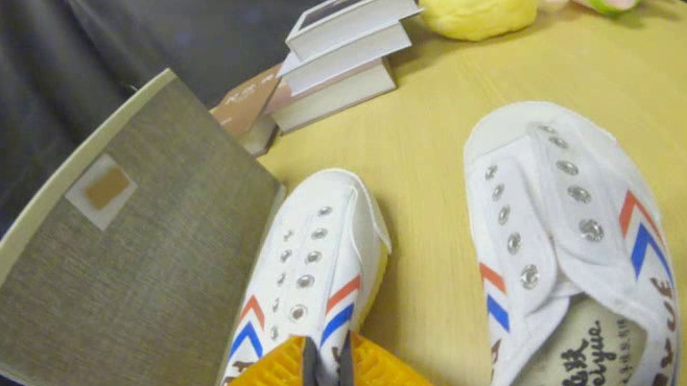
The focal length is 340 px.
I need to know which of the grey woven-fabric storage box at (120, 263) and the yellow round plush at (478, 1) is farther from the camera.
the yellow round plush

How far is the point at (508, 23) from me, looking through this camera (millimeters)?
340mm

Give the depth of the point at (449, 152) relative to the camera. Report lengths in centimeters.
27.2cm

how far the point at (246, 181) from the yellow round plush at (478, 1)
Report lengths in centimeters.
35.5cm

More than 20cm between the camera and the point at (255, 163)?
yes

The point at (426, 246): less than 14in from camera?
yes

